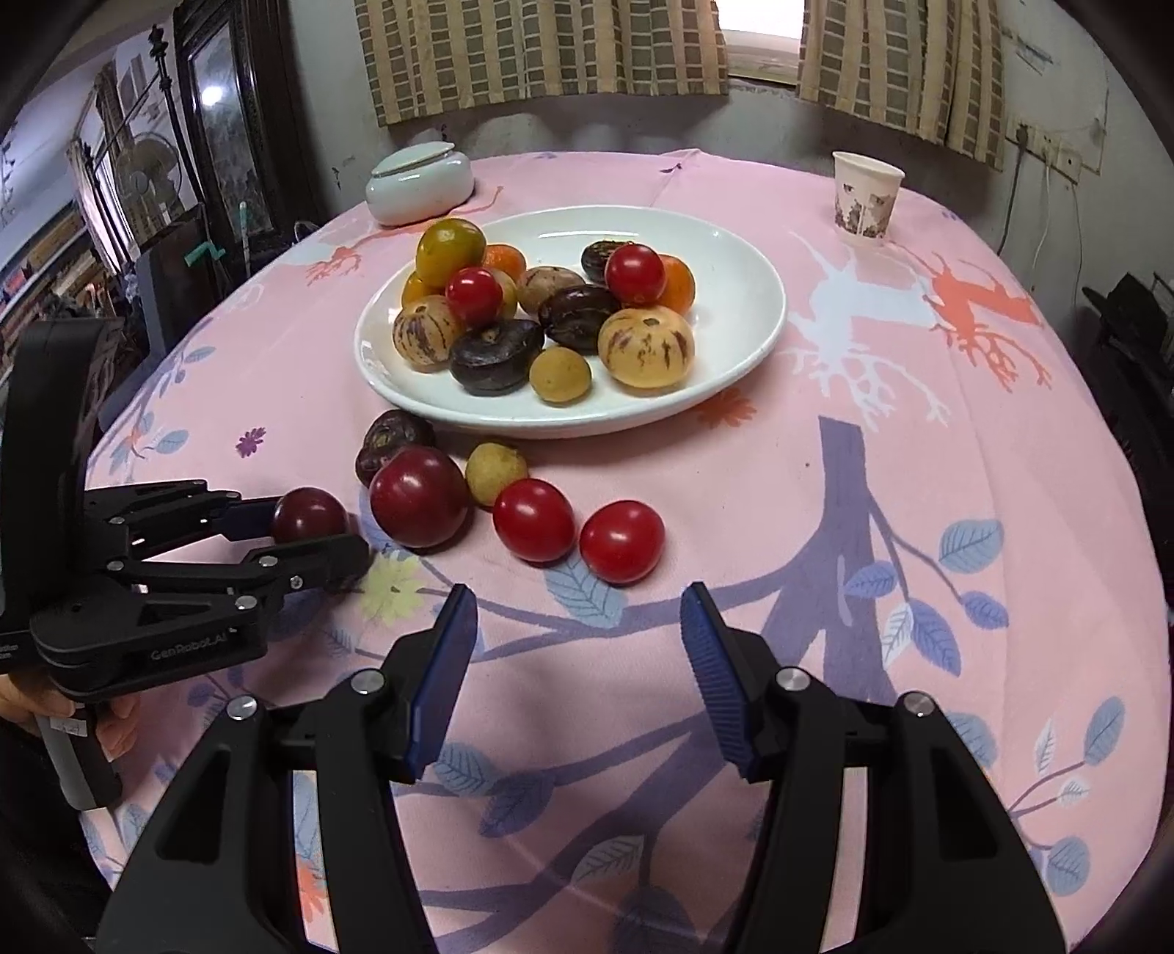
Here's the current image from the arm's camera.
Is the small yellow fruit near (495, 465) found to the left or right of the white plate near (739, 306) in this wrist-cam image?
[a] right [b] left
[b]

Take the cherry tomato near (633, 273) as the reference point: in the frame, is the small yellow fruit near (495, 465) up or down from it?
[a] down [b] up
[a]

Is the red tomato near (621, 544) narrow enough to fit between fingers with a 4 cm opening?
[a] No [b] Yes
[b]

To get the white plate near (739, 306) onto the red tomato near (621, 544), is the required image direction down or up?
[a] down [b] up
[a]

